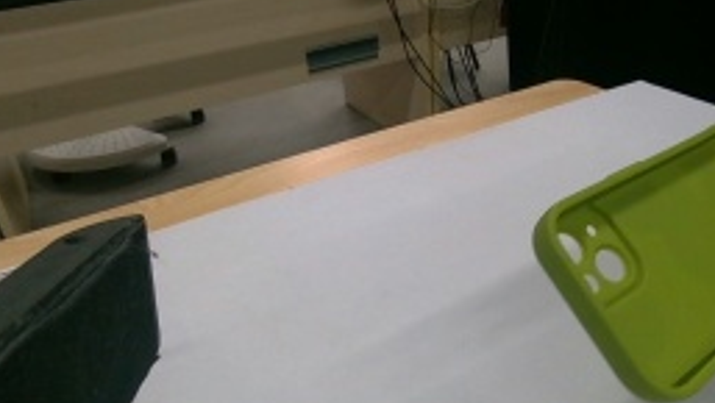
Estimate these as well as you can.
Is the gap between the camera and the spot at x=418, y=254 smaller than 60 cm? Write 1 for yes and 0 for no.
1

Which one is farther, camera-wise: the spot at x=632, y=56 or the spot at x=312, y=118?
spot at x=312, y=118

Tell me the distance from the viewpoint to the spot at x=87, y=107. Measure in centimeters. Just the number.
139

Need depth of the spot at x=20, y=26 from the camera. Measure in centimeters. Just the number.
125

Give the depth of the spot at x=571, y=301 relative to the camera. Measure in centimeters. Just the number.
20

From this vantage point, how far off is the spot at x=223, y=326? Measure in centimeters. Just the number.
35

